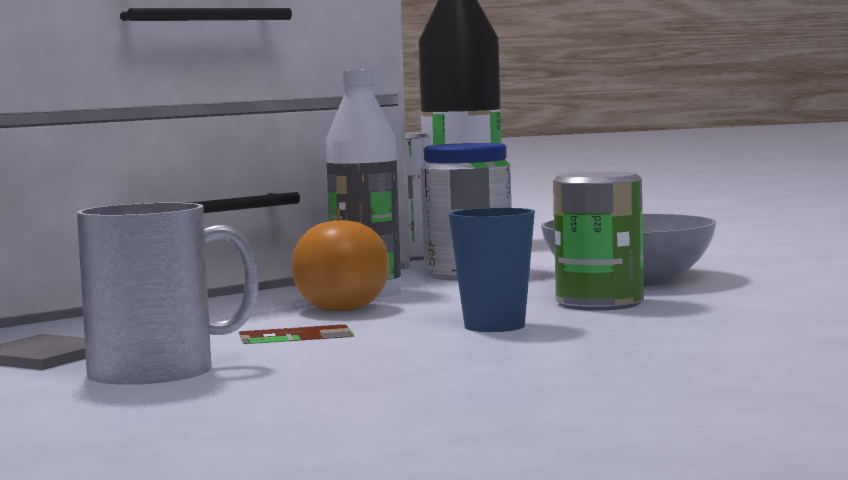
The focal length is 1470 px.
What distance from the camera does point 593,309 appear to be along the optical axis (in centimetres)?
121.2

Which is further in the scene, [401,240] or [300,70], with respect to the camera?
[401,240]

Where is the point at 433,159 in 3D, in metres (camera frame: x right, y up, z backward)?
(0.009, 0.077, -1.403)

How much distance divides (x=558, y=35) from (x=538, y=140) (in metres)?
0.381

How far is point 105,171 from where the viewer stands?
1.263 meters

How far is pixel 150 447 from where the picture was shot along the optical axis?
0.818 m

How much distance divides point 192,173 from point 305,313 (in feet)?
0.581

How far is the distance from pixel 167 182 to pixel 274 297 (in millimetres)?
143

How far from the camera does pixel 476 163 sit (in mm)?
1391

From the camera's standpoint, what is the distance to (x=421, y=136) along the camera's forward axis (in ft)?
5.077

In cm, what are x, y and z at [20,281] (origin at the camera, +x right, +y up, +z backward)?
(-33.5, -3.4, -122.1)

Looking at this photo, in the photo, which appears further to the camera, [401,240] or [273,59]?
[401,240]

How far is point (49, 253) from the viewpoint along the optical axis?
1235 mm

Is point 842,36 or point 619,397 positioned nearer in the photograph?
point 619,397

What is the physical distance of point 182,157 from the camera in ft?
4.298

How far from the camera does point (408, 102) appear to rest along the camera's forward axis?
395.7 cm

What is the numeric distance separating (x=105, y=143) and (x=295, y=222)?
0.211 metres
